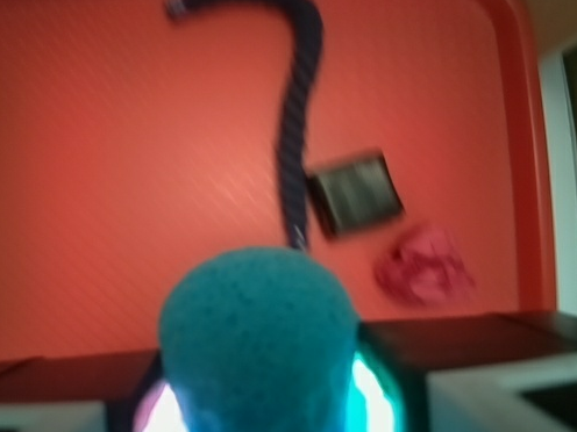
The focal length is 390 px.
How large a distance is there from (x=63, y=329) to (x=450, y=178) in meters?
0.26

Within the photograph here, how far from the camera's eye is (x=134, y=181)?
22.8 cm

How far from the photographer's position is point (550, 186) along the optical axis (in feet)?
0.84

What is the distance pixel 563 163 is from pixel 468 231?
8.6 cm

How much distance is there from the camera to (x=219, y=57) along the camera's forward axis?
23.7cm

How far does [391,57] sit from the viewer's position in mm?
247

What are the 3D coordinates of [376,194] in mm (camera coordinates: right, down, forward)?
(50, -12, 222)

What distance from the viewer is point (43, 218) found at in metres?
0.22

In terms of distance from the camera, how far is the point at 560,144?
25.9 cm

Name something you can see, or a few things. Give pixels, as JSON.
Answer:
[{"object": "small round turquoise-blue ball", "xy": [257, 365]}]

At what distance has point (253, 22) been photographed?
240 millimetres

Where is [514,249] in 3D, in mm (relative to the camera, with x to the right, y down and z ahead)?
(147, 21, 250)

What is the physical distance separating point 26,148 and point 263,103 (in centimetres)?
14.7

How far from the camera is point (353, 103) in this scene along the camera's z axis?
242mm

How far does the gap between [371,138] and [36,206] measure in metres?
0.21
